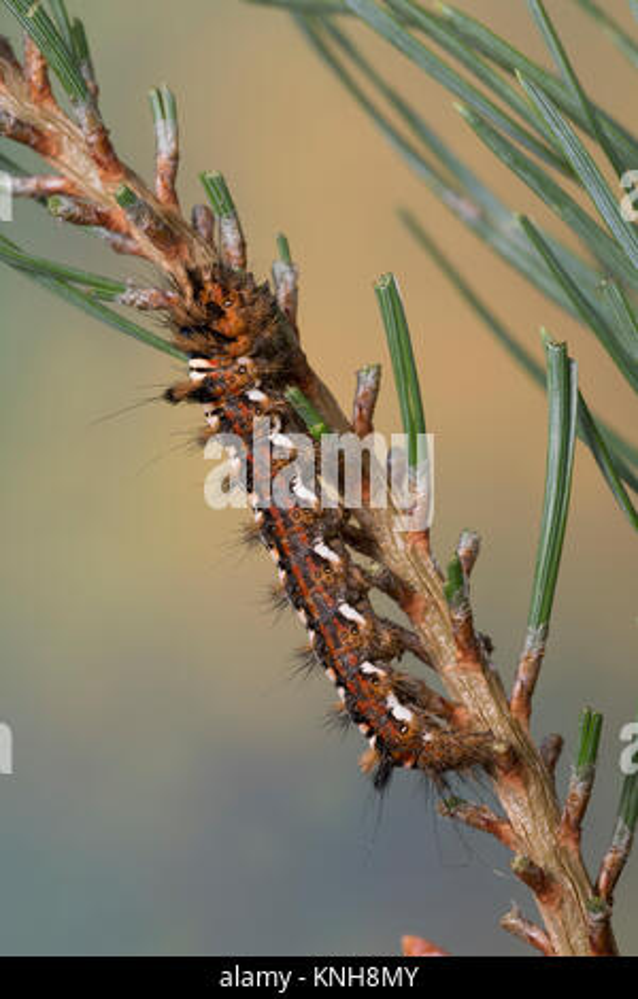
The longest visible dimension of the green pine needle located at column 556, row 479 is 2.1 cm.
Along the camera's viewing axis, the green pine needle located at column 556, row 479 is 13.3 cm out.
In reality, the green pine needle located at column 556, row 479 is 0.2 cm wide.
